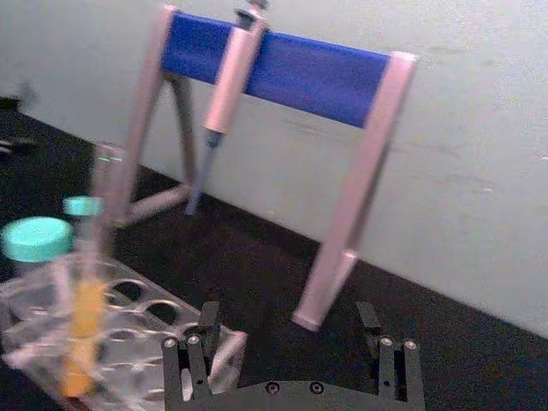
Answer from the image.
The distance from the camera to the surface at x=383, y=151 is 32.0 cm.
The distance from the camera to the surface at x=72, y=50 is 63.7 cm.
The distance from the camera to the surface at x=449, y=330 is 39.1 cm.
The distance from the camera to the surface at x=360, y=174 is 31.2 cm.
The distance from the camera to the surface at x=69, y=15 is 60.9 cm.
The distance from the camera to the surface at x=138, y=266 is 38.9 cm.
